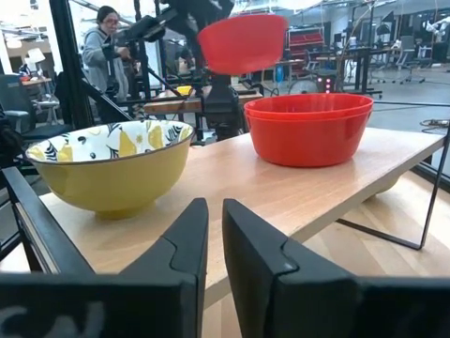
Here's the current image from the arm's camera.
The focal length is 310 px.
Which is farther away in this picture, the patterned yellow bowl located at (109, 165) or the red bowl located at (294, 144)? red bowl
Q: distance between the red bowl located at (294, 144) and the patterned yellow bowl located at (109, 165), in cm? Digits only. 17.3
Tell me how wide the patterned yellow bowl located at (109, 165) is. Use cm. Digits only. 9.0
